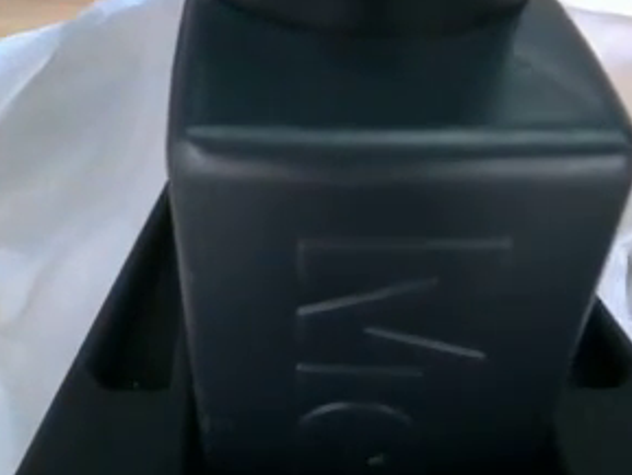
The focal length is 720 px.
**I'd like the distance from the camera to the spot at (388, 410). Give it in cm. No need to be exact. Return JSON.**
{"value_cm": 7}

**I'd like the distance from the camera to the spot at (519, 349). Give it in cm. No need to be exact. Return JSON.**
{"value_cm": 6}

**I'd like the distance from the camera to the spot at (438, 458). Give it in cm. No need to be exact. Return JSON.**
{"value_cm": 7}

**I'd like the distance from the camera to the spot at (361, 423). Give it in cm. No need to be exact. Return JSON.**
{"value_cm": 7}

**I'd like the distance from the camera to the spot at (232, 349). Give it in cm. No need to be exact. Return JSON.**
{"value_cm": 6}

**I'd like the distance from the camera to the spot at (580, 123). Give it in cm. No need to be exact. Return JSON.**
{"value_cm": 5}

